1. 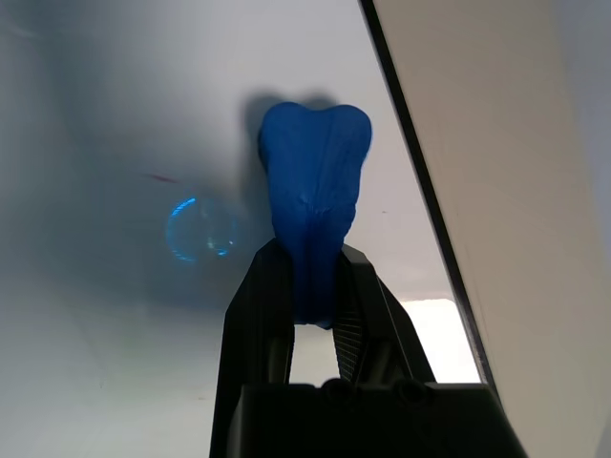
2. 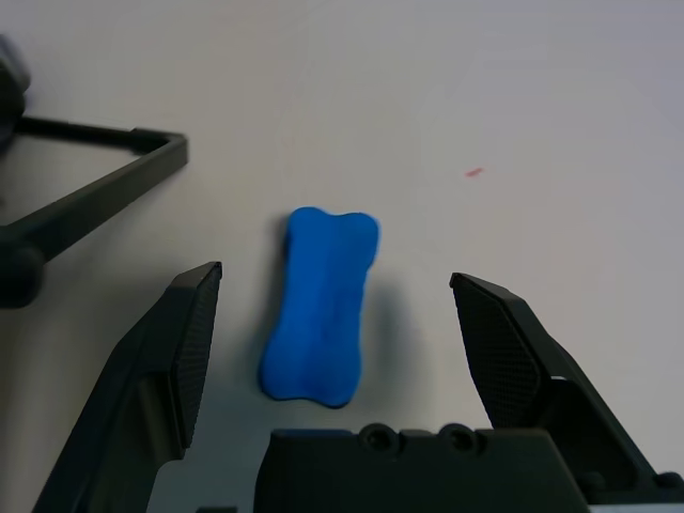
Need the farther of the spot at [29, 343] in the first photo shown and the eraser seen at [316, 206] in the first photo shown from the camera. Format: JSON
{"estimate": "spot at [29, 343] in the first photo shown"}
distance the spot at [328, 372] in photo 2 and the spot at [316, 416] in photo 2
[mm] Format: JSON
{"estimate_mm": 17}
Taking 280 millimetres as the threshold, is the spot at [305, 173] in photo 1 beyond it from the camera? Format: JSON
{"estimate": false}
